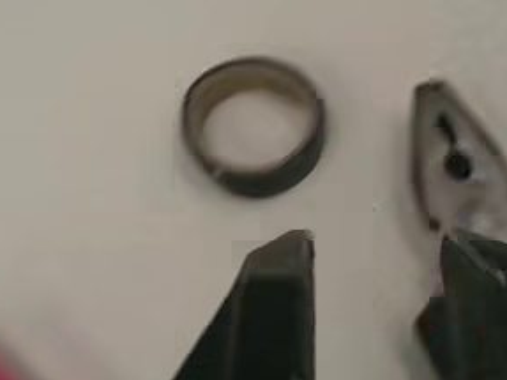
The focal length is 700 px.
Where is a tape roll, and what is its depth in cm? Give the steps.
Pixel: (239, 76)
Opposite edges: (182, 127), (325, 127)
Size in pixels = 325 - 182 = 143 px
Physical size ~ 4.2 cm
Depth = focal length * physical size / size in pixels = 700 * 4.2 / 143 = 20.6 cm
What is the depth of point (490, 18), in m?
0.22
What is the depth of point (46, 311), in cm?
19.3
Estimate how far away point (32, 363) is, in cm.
18.7
